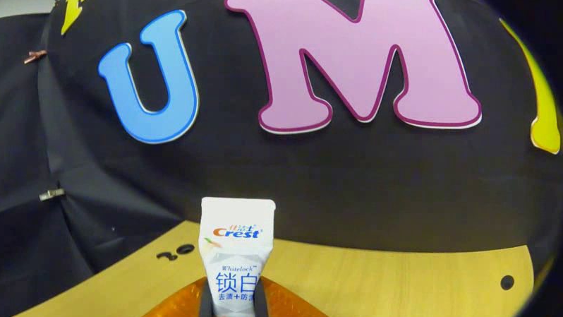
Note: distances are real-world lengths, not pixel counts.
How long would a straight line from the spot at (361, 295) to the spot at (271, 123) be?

About 396 mm apart.

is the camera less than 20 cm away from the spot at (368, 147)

no

